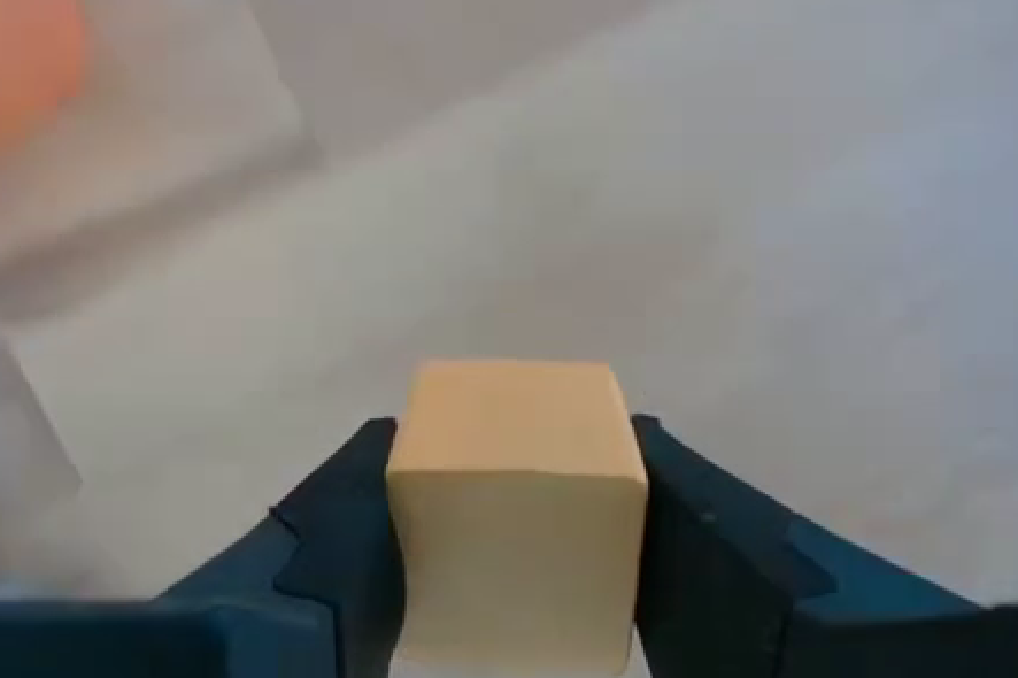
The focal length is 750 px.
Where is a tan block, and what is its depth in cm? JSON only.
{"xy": [515, 497], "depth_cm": 8.1}
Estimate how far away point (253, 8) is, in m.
0.187
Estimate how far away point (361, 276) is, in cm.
19.6
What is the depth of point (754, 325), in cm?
18.9
